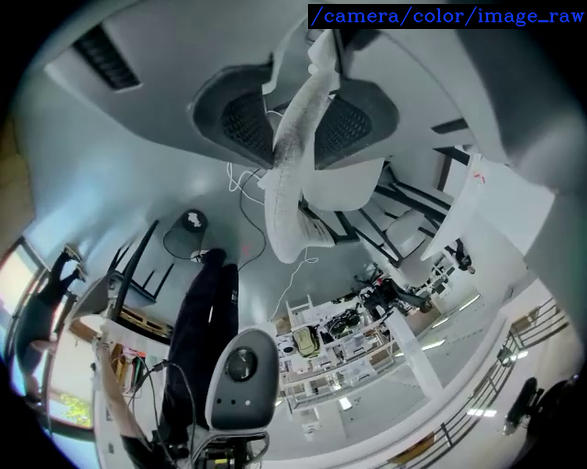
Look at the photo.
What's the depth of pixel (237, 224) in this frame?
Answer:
Roughly 1.10 m.
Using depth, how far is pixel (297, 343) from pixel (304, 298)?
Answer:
Roughly 0.72 m.
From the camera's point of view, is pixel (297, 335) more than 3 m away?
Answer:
Nope.
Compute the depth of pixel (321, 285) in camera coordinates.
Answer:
Roughly 2.06 m.
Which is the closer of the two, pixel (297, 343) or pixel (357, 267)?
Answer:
Pixel (297, 343).
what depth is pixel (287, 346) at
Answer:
Roughly 2.10 m.
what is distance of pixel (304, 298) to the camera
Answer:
Roughly 2.19 m.
